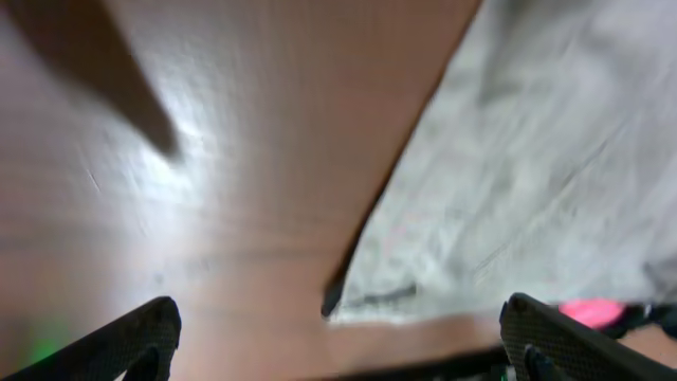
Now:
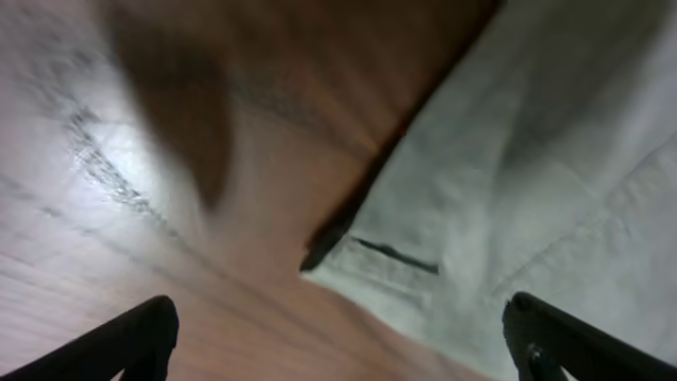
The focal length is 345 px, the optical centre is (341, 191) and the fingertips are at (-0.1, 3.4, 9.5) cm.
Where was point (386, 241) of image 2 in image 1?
[368, 293]
